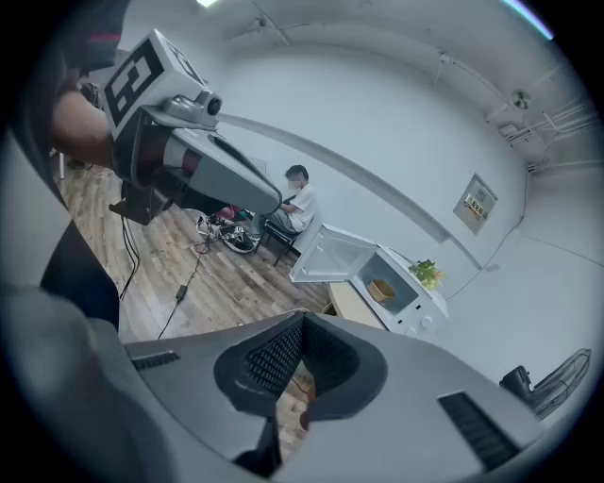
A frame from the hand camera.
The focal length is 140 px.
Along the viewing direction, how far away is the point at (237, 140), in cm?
211.6 cm.
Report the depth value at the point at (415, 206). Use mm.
1337 mm.
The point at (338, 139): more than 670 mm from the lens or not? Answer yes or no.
Yes.
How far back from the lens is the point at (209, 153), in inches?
2.9 in.
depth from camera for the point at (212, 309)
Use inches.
35.4 in.
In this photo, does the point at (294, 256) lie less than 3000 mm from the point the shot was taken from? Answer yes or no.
Yes.
